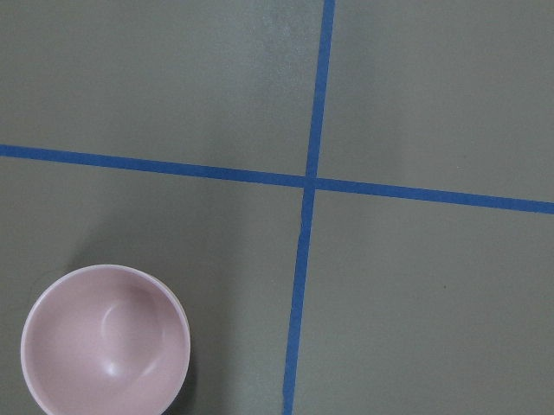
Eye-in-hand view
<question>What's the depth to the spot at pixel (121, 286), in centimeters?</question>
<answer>33cm</answer>
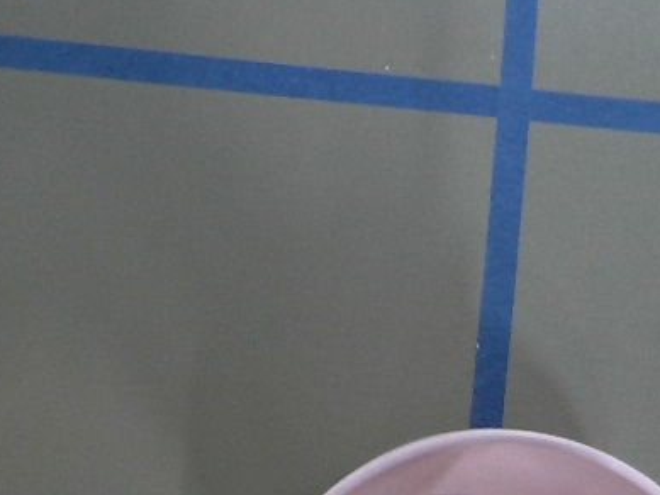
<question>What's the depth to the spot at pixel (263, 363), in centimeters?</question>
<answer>24cm</answer>
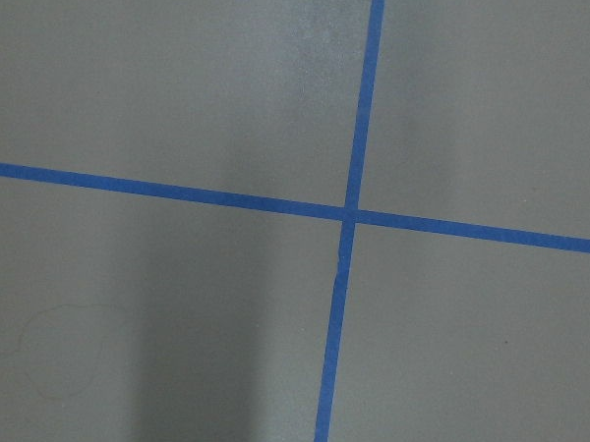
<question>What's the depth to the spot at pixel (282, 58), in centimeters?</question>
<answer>34cm</answer>
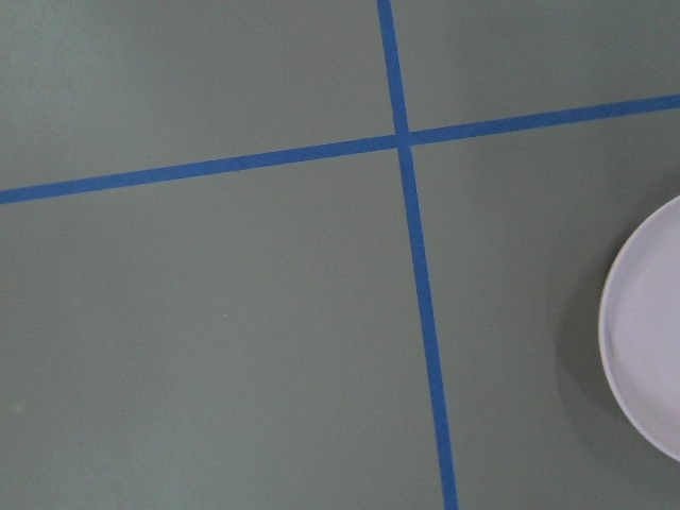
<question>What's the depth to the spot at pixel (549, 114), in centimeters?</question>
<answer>37cm</answer>
